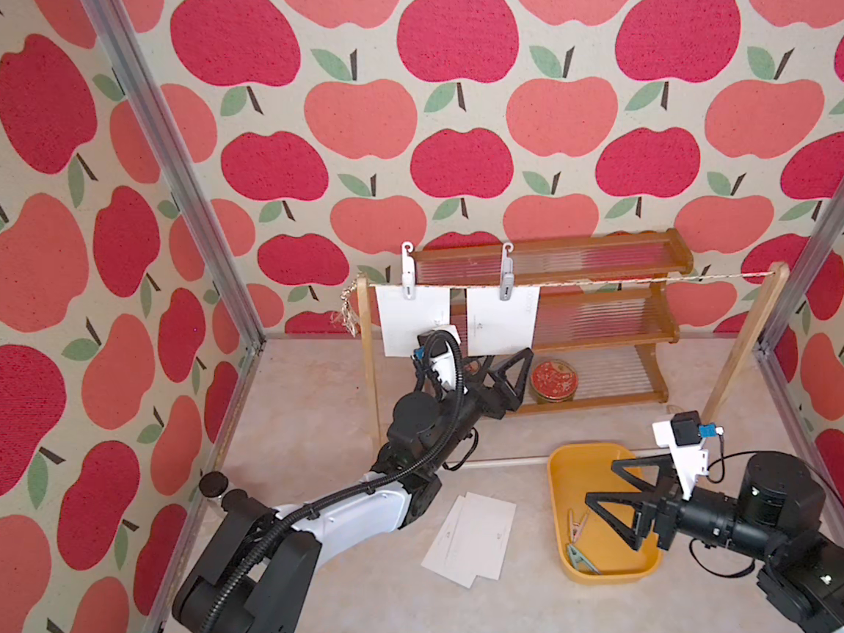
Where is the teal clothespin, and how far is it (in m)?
(575, 557), 0.890 m
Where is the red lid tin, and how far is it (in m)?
(552, 380), 1.102 m
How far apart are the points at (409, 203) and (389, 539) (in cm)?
62.3
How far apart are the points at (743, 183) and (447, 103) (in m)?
0.562
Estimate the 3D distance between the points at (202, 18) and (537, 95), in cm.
51.7
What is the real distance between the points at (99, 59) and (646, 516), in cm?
98.2
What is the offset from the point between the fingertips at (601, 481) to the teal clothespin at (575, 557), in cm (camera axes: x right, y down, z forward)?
0.6, 16.5, 22.0
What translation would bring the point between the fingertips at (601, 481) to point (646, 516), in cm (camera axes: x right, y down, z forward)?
2.7, 2.1, -9.5
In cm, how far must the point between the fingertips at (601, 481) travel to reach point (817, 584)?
24.4
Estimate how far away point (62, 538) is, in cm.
69.3
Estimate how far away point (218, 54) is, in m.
0.831
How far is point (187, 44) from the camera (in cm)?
81.3
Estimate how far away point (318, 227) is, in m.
1.060
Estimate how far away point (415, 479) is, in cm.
68.0
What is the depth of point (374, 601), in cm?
87.4
